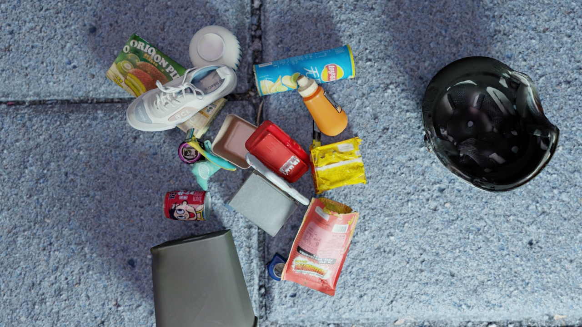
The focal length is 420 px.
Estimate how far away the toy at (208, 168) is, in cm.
91.9
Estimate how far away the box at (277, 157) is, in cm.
84.4
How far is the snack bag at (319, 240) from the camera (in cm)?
90.9
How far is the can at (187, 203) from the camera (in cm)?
92.5
